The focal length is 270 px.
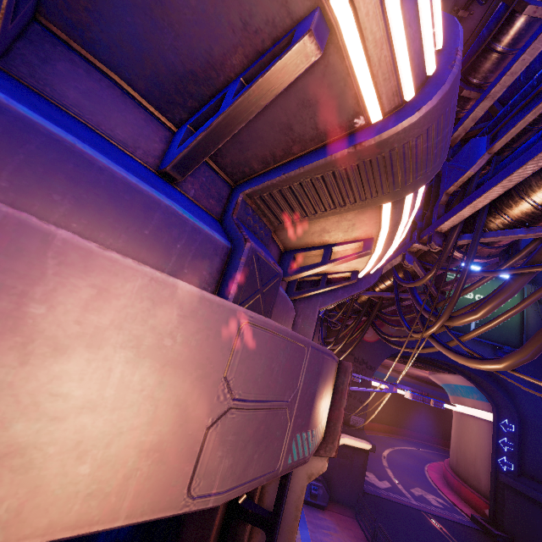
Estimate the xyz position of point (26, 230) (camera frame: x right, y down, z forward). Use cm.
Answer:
(-52, -9, 58)

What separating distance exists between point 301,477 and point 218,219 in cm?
256

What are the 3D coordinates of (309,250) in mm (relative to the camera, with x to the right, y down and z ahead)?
(334, -180, 2350)

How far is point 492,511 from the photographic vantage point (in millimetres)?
21812

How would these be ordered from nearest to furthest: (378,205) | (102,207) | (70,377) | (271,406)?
(70,377) < (102,207) < (271,406) < (378,205)

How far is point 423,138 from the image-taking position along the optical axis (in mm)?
1309

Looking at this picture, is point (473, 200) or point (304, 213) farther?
point (473, 200)

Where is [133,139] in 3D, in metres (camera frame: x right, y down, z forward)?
(-0.60, -0.58, 1.18)

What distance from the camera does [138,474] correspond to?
74 cm

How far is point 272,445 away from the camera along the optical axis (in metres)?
1.20

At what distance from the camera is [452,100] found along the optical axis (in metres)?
1.29

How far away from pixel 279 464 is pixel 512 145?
6797 mm

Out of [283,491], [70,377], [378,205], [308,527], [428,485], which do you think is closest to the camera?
[70,377]

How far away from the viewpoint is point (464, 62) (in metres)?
5.86

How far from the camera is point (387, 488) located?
2334cm

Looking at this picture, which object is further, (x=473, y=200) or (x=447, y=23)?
(x=473, y=200)

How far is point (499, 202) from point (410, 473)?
36213 millimetres

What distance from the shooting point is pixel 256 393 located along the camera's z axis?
1.06 m

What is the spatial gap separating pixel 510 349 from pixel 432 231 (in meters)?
21.6

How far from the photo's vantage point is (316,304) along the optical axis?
124 inches

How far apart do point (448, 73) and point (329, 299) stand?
2308 mm

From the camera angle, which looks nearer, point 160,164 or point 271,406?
point 271,406

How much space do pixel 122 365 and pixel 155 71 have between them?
1.13 metres
